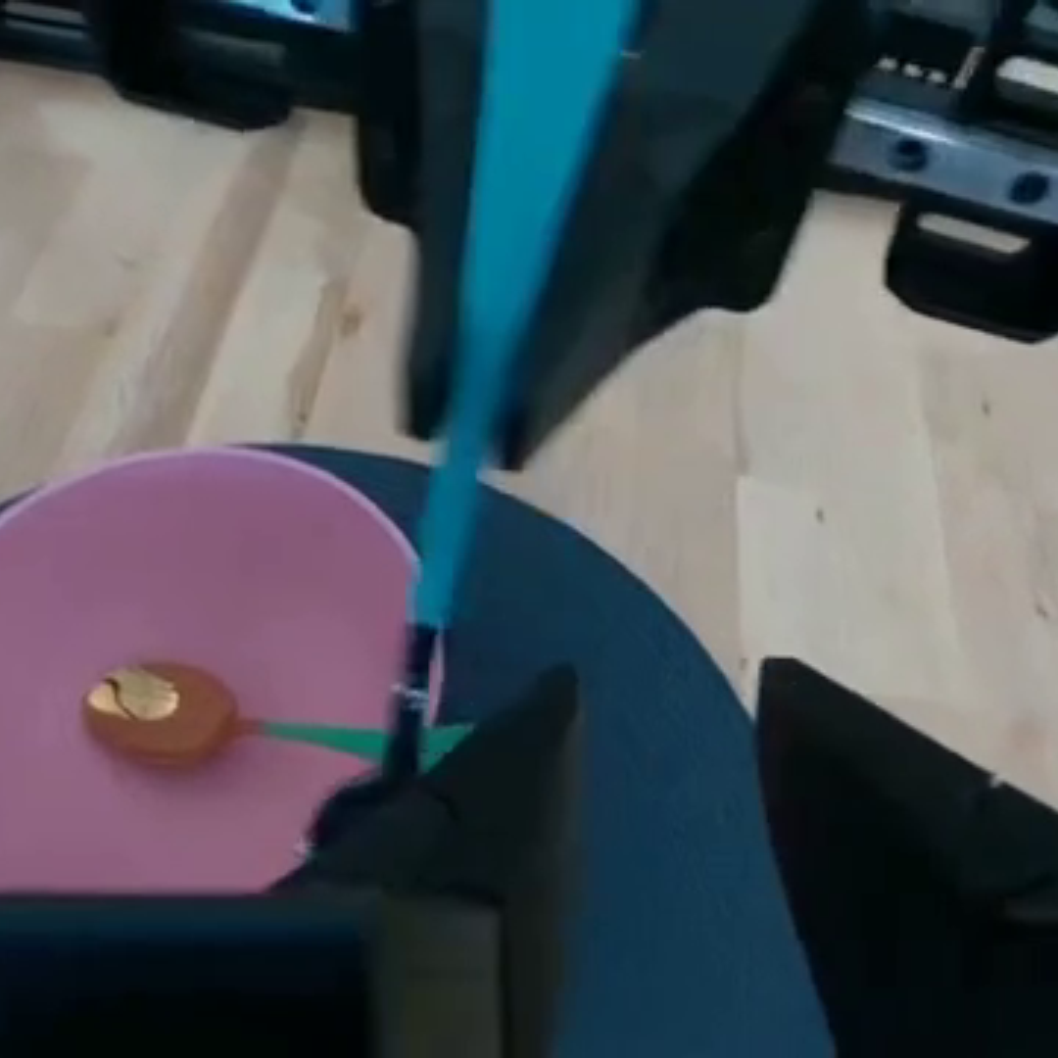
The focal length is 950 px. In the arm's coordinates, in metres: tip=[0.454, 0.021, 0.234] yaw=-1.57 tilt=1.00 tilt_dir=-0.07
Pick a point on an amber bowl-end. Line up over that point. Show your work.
Amber bowl-end: pixel (160, 709)
Going straight down, the gripper lands at: (528, 1031)
Offset right in the image ≈ -0.127 m
Offset up in the image ≈ 0.090 m
Image right, in the arm's axes = (cos(yaw), sin(yaw)) = (cos(-1.57), sin(-1.57)) = (0.001, -1.000)
Image up, in the arm's axes = (-sin(yaw), cos(yaw)) = (1.000, 0.001)
Move = offset right × image right + offset up × image up = -0.127 × (0.001, -1.000) + 0.090 × (1.000, 0.001) = (0.090, 0.127) m
Target = tip + move = (0.454, 0.021) + (0.090, 0.127) = (0.544, 0.148) m
Distance to move = √(0.090² + 0.127²) = 0.156 m
Lined up before the move (within 0.02 m)? 0.156 ≥ 0.02, so no
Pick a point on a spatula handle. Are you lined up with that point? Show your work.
Spatula handle: pixel (483, 324)
Going straight down, the gripper lands at: (528, 1031)
Offset right in the image ≈ -0.024 m
Offset up in the image ≈ 0.030 m
Image right, in the arm's axes = (cos(yaw), sin(yaw)) = (cos(-1.57), sin(-1.57)) = (0.001, -1.000)
Image up, in the arm's axes = (-sin(yaw), cos(yaw)) = (1.000, 0.001)
Move = offset right × image right + offset up × image up = -0.024 × (0.001, -1.000) + 0.030 × (1.000, 0.001) = (0.030, 0.024) m
Target = tip + move = (0.454, 0.021) + (0.030, 0.024) = (0.484, 0.045) m
Distance to move = √(0.030² + 0.024²) = 0.038 m
Lined up (within 0.02 m)? 0.038 ≥ 0.02, so no
